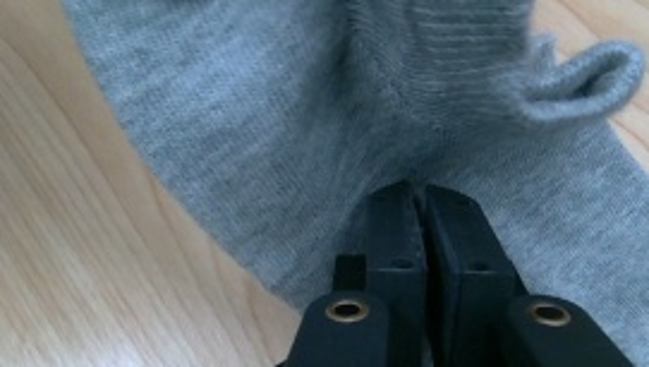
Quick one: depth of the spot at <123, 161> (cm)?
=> About 13.0 centimeters.
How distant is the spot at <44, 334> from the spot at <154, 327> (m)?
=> About 0.023 meters.
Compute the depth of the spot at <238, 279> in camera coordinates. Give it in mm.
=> About 113 millimeters.
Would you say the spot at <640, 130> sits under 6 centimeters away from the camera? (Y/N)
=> N.
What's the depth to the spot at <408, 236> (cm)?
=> About 8.1 centimeters.
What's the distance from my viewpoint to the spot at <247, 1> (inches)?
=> About 2.7 inches.
